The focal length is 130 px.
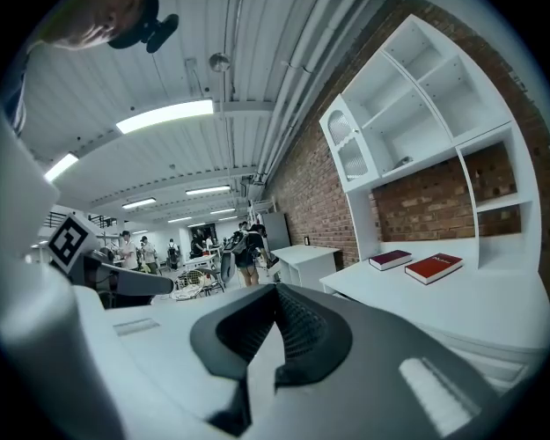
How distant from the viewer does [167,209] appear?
3.568 metres

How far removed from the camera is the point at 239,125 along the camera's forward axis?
184.8 centimetres

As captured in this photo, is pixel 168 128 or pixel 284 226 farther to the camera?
pixel 284 226

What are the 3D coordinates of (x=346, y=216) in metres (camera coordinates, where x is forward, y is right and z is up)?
(1.258, 0.729, 0.031)

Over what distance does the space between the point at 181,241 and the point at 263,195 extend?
123.78 inches

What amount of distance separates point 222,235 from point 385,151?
3.979m

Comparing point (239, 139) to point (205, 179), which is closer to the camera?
point (239, 139)

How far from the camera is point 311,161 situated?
5.366 ft

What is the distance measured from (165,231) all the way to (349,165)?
5.109 metres

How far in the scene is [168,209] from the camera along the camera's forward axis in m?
3.575

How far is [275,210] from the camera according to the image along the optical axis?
3.423 m

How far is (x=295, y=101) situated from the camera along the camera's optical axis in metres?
1.196

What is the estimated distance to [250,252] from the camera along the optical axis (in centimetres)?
184.6

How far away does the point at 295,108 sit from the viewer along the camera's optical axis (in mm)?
1454

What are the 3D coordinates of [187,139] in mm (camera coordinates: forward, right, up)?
(1796, -1484, 1351)

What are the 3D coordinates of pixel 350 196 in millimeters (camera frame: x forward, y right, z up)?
(854, 534, 165)

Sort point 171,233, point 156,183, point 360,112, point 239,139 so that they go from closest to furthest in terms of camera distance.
point 360,112 < point 239,139 < point 156,183 < point 171,233

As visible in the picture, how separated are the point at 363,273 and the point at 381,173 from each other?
22.15 inches

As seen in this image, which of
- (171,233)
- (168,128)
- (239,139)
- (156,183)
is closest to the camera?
(168,128)

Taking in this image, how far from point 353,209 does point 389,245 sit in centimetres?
39.1

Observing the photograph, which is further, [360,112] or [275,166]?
[275,166]

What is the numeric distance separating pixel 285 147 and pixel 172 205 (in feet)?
12.471

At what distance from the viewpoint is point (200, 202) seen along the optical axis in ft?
12.442
